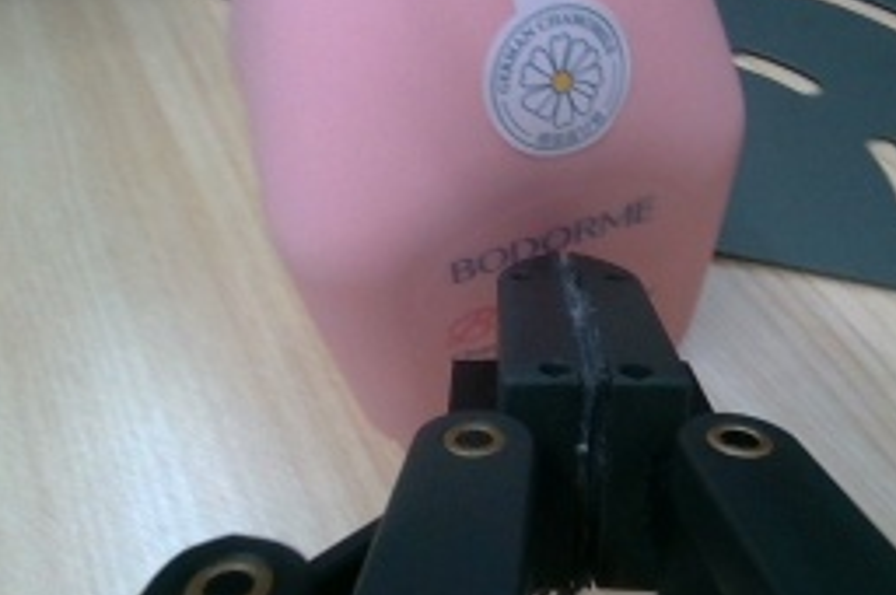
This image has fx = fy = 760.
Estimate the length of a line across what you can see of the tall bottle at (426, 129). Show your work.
Actual span ≈ 6.2 cm
Edge pixels: (260, 166), (728, 64)
Span in the image = sqrt((728 - 260)^2 + (166 - 64)^2) = 479 px
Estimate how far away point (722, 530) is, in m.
0.062
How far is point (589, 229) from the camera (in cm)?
10.5
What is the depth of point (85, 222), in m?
0.197
